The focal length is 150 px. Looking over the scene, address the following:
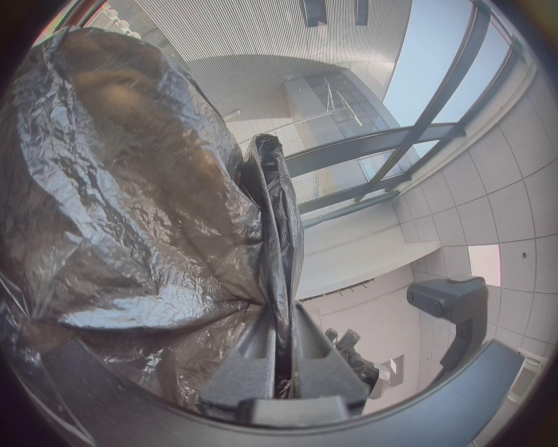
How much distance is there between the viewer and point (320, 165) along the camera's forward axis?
116.3 cm

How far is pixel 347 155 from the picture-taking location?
1.130 meters

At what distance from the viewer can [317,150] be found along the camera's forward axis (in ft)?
3.787
